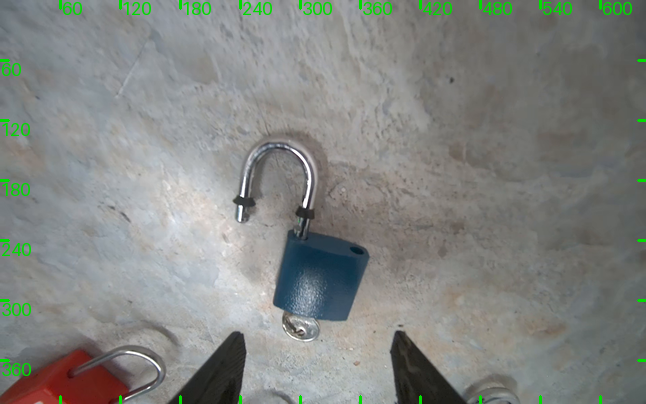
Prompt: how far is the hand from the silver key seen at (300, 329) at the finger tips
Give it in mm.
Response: Approx. 33 millimeters.

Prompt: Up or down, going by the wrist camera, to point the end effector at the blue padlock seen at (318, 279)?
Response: Up.

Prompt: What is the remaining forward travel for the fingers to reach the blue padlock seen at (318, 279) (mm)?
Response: Approx. 15 millimeters.

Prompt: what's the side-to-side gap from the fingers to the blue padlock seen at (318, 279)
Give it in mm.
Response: Right 4 millimeters.

